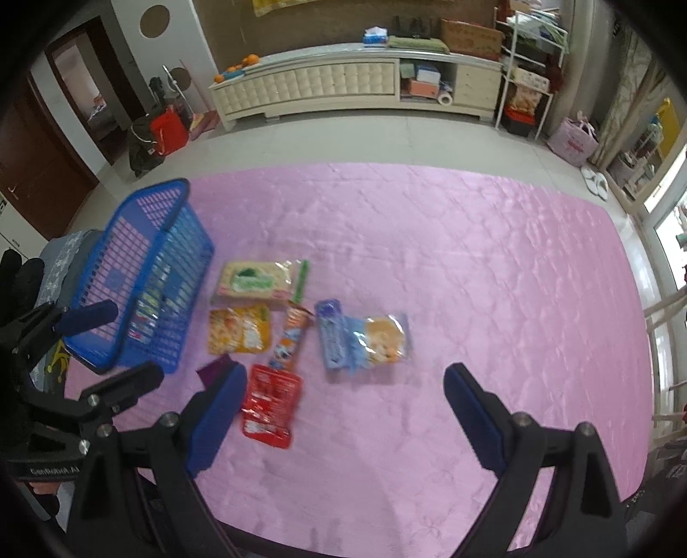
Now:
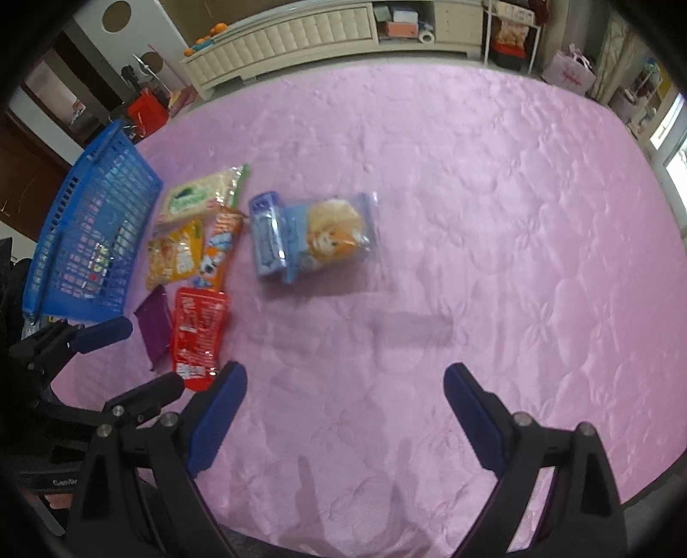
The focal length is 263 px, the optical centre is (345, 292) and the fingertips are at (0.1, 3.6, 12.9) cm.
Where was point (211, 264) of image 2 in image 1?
[286, 352]
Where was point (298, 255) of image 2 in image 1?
[360, 360]
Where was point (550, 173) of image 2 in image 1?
[537, 292]
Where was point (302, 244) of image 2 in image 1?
[364, 352]
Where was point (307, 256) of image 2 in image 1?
[367, 361]
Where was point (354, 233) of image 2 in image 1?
[399, 347]
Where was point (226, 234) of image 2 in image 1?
[298, 329]
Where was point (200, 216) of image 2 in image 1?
[266, 301]
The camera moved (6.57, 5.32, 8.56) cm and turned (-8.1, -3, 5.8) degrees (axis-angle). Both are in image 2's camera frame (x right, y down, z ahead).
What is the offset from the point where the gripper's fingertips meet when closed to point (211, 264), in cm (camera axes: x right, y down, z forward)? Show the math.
Same point in image 1: (286, 352)
Lens distortion: too large to triangulate
Depth by eye: about 19.9 cm
Right of the camera: about -11.3 cm
Down from the camera: about -2.4 cm
Offset = (right, down, depth) - fingertips = (-11.3, -2.4, 19.9) - (0.1, 3.6, 12.9) = (-11.4, -6.0, 7.0) cm
Between the fingers? no
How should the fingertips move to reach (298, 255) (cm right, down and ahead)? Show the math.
Same point in image 1: (360, 360)
Lens distortion: small
Without the rotation = (360, 360) rotated by (8.1, 3, -5.8) degrees = (378, 319)
Shift in x = 378 - 298 = 80 px
Pixels from centre = 378 - 345 = 33 px
Depth = (focal length * move right - pixels from centre * move ahead) / shift = (263 * 6.57 - 33 * 8.56) / 80 = (1727.91 - 282.48) / 80 = 1445.43 / 80 = 18.1 cm
Right of the camera = (x - centre x) * depth / focal length = (298 - 345) * 18.1 / 263 = -3.2 cm
Down from the camera = (y - centre y) * depth / focal length = (255 - 292) * 18.1 / 263 = -2.5 cm
Offset = (right, down, depth) - fingertips = (-3.2, -2.5, 18.1) - (0.1, 3.6, 12.9) = (-3.3, -6.1, 5.2) cm
Between the fingers? no
